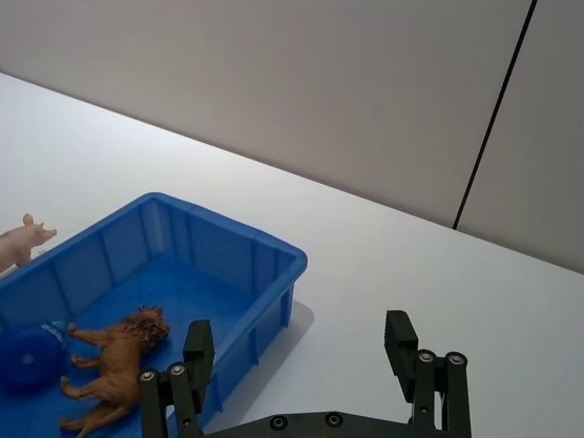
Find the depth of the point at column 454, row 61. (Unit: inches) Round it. Roughly 17 in.
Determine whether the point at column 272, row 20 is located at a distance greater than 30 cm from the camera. Yes.
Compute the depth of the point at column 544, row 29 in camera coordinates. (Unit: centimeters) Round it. Roughly 37 cm.
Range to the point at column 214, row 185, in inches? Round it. Roughly 22 in.
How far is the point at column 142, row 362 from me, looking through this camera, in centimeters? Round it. Roughly 32 cm.
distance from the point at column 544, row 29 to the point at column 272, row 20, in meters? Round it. Roughly 0.29 m.
